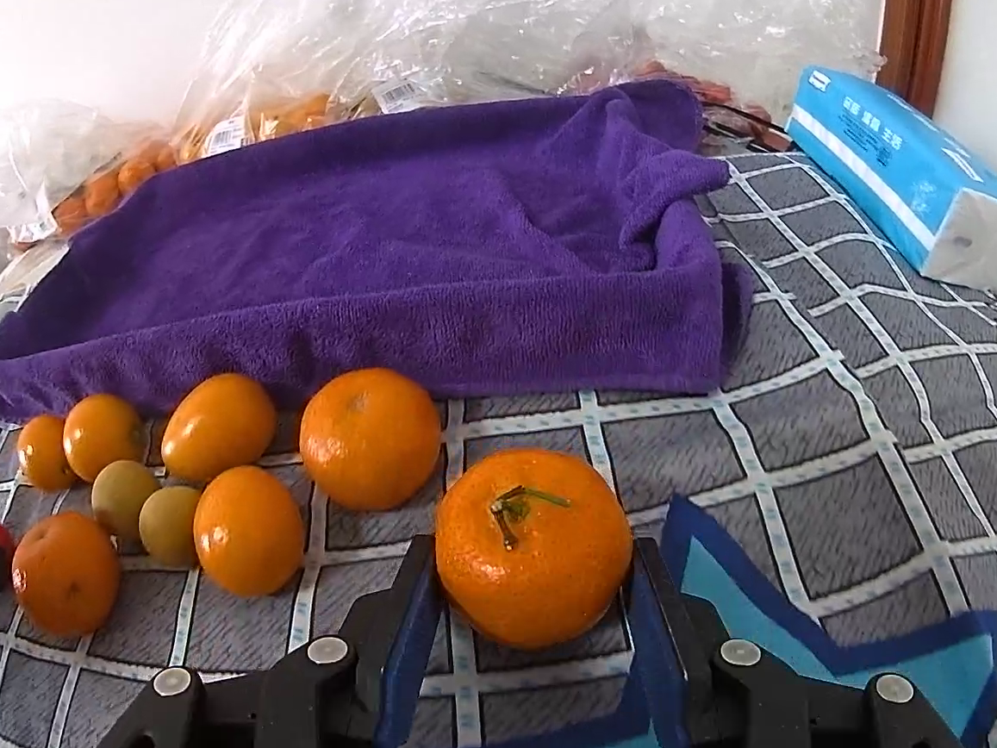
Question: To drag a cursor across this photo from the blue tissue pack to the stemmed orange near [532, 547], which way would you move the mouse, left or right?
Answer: left

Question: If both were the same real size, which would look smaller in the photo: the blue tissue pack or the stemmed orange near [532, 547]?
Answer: the blue tissue pack

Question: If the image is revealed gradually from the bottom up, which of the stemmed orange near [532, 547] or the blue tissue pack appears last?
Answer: the blue tissue pack

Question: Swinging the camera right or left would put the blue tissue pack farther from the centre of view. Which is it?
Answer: left

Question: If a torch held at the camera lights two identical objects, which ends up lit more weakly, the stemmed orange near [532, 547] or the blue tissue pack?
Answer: the blue tissue pack

